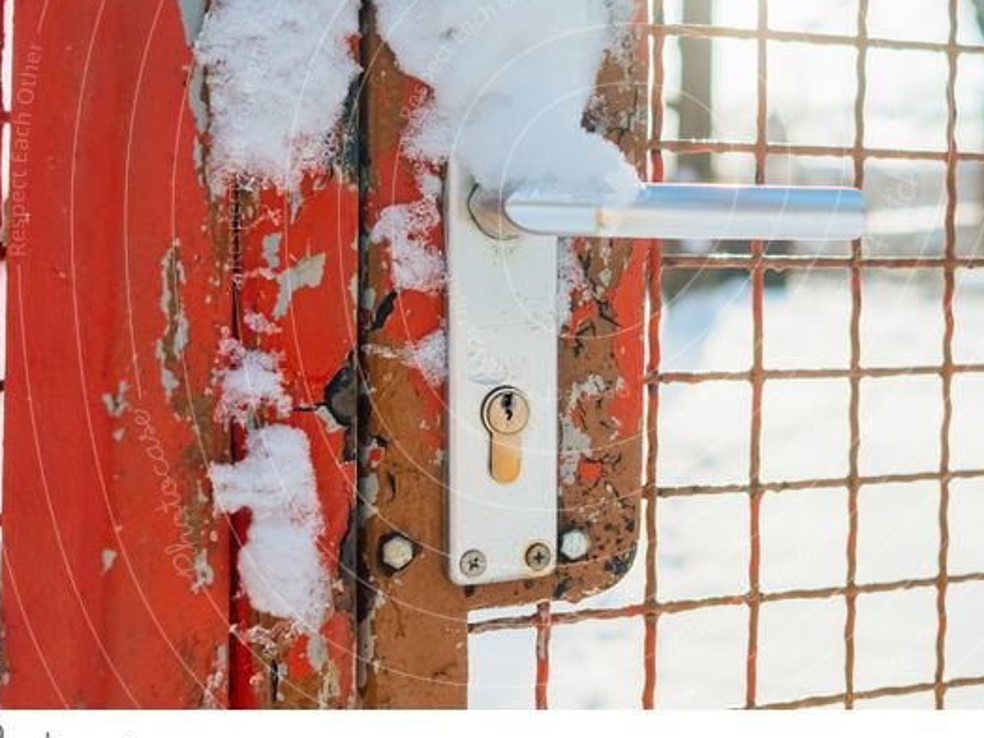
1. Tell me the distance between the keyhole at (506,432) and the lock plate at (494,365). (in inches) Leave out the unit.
1.1
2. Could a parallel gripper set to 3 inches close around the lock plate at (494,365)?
yes
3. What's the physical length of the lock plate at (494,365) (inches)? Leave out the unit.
6.8
